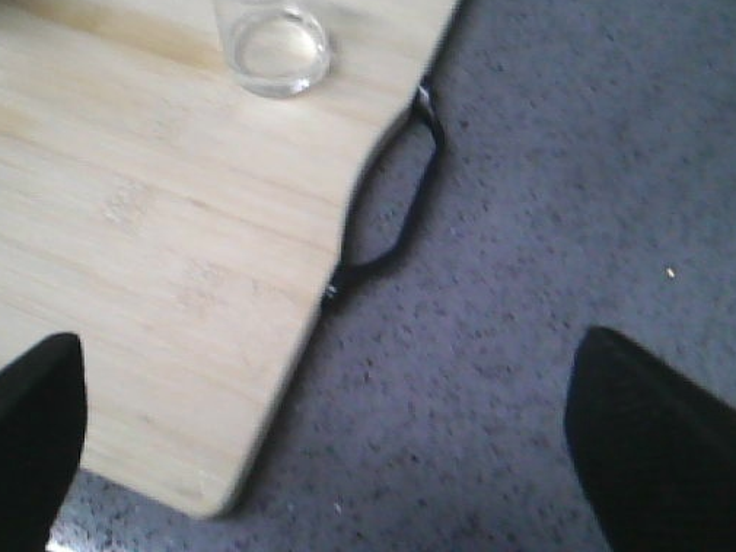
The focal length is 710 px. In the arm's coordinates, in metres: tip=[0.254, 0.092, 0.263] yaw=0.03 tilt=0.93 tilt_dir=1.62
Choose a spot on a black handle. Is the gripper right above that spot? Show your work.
Black handle: pixel (351, 274)
Spot straight below the gripper: (357, 516)
Gap right in the image ≈ 0.001 m
Gap up in the image ≈ 0.079 m
Image right, in the arm's axes = (cos(yaw), sin(yaw)) = (cos(0.03), sin(0.03)) = (1.000, 0.030)
Image up, in the arm's axes = (-sin(yaw), cos(yaw)) = (-0.030, 1.000)
Move = gap right × image right + gap up × image up = 0.001 × (1.000, 0.030) + 0.079 × (-0.030, 1.000) = (-0.001, 0.079) m
New position = tip + move = (0.254, 0.092) + (-0.001, 0.079) = (0.253, 0.171) m
Distance to move = √((-0.001)² + 0.079²) = 0.079 m
Lined up (within 0.02 m)? 0.079 ≥ 0.02, so no
